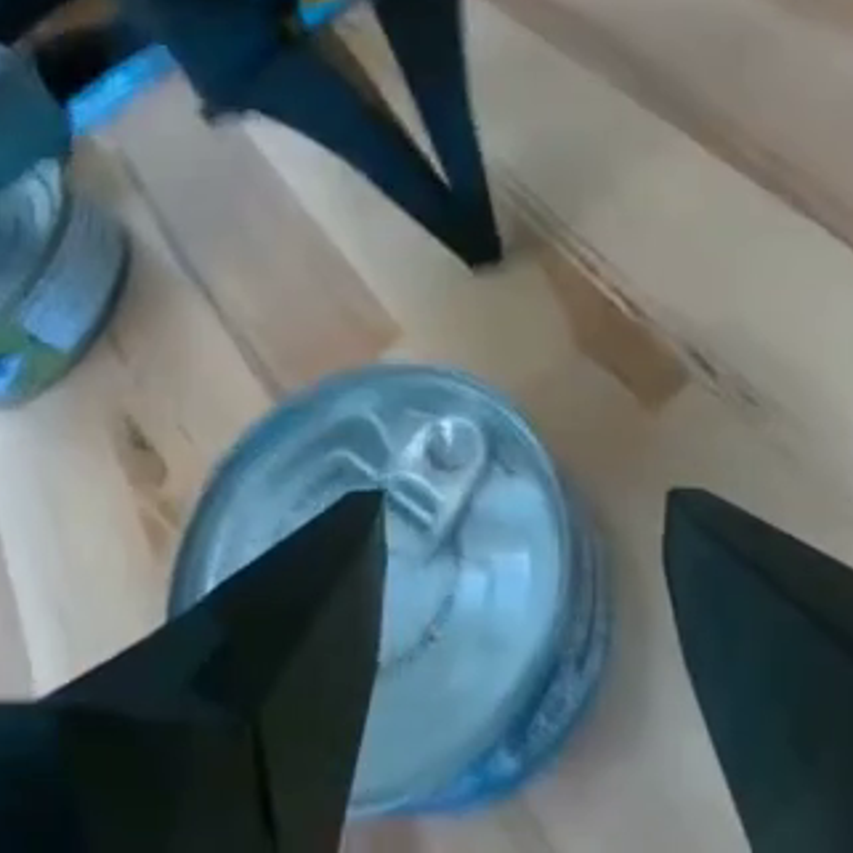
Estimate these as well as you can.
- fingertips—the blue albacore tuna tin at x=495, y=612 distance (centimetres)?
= 4.4
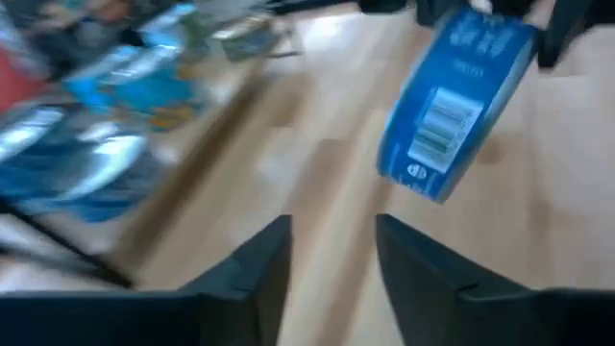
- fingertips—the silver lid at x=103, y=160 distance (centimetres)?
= 24.3
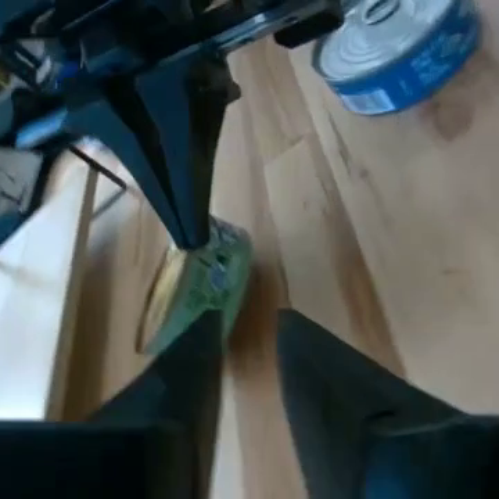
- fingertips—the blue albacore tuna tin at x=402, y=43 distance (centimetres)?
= 18.7
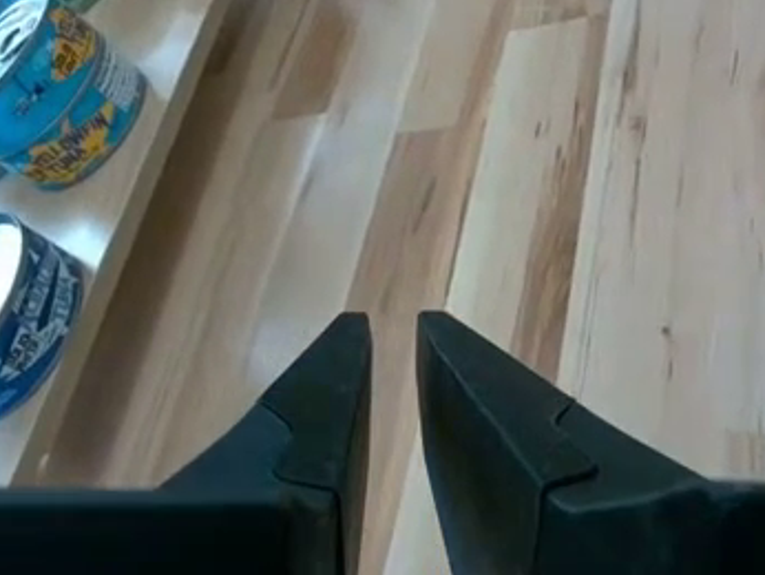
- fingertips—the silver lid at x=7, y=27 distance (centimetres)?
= 31.1
